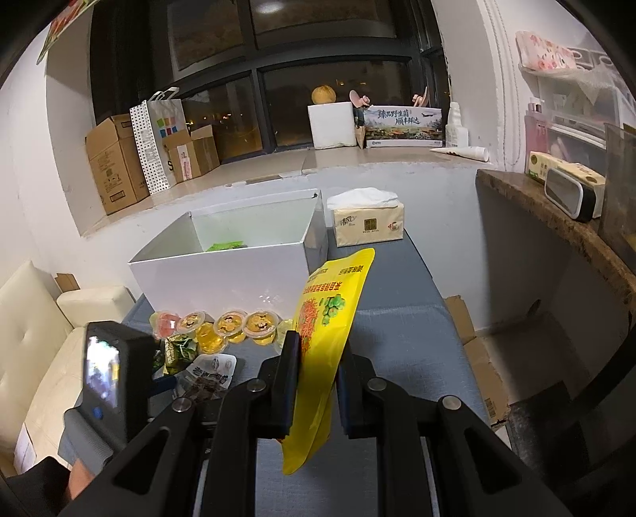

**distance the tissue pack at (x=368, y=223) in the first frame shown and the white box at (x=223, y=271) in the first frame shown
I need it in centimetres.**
27.8

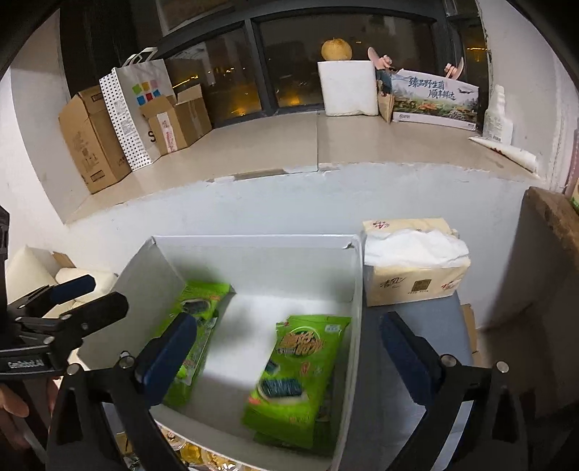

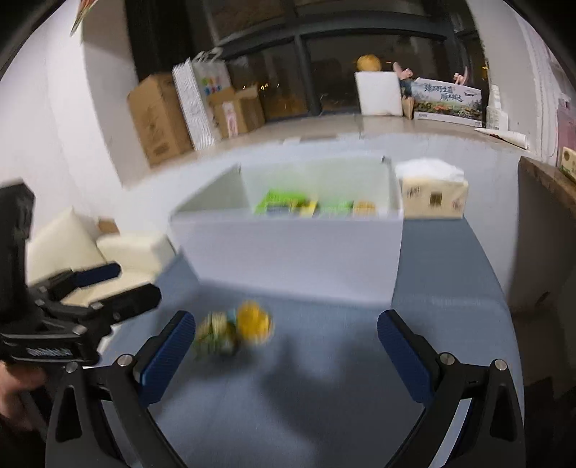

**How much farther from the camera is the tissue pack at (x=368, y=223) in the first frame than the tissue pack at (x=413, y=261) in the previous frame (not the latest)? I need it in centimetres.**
22.5

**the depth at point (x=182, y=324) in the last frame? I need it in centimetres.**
9.1

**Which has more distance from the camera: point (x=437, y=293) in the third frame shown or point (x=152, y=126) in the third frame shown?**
point (x=152, y=126) in the third frame shown

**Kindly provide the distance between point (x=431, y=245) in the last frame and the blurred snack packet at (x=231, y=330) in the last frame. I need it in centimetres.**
30.6

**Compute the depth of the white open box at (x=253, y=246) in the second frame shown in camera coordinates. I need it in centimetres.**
24.9

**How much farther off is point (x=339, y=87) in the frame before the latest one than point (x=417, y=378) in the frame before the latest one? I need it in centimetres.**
43.4

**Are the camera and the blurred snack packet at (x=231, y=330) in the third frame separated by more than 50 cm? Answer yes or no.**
No.

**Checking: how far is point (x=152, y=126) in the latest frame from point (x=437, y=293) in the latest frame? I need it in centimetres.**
106.3

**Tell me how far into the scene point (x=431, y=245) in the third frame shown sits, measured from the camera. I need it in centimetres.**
28.7

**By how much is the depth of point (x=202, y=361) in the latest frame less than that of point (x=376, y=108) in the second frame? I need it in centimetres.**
29.7

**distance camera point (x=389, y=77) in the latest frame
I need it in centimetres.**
54.3

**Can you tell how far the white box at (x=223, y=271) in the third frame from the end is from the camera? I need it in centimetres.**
28.2

